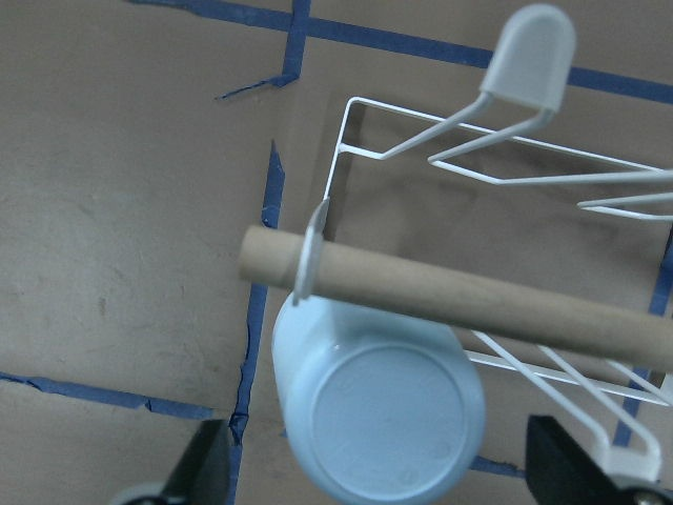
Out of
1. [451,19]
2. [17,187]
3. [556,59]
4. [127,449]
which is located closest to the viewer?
[556,59]

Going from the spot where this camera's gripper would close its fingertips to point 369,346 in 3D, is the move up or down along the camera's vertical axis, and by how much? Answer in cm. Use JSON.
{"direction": "up", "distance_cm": 3.4}

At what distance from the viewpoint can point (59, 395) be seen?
307 millimetres

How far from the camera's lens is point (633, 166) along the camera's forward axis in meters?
0.276

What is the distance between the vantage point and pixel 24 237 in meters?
0.292

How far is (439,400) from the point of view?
0.442ft

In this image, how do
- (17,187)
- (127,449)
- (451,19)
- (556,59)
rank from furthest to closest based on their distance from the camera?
(127,449) > (17,187) > (451,19) > (556,59)

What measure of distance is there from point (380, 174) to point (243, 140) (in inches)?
3.20

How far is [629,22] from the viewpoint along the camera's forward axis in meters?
0.266

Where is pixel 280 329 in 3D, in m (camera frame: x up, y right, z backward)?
(-0.031, -0.024, -0.190)

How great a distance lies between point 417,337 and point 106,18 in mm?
257

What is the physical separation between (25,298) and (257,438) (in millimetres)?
167

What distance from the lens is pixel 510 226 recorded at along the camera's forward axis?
28.5 cm

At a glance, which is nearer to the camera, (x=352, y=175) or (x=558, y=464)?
(x=558, y=464)

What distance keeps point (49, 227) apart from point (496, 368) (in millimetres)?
284

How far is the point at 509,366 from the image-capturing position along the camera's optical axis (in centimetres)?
29.7

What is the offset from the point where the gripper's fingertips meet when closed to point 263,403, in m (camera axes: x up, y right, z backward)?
(-0.037, -0.061, -0.146)

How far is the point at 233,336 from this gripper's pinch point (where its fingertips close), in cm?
16.0

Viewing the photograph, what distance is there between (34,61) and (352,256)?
265 mm

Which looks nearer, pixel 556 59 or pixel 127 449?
pixel 556 59

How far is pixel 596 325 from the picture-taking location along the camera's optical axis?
0.113 metres

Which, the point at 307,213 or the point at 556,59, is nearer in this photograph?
the point at 556,59

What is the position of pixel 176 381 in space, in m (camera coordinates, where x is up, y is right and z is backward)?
(-0.083, -0.104, -0.304)

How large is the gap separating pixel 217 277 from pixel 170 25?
145 mm

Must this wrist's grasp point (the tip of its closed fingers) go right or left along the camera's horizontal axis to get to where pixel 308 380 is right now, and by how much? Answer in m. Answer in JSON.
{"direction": "left", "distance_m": 0.020}

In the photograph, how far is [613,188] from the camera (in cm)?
27.9

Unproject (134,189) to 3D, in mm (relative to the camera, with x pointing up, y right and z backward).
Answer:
(35, -123, -287)
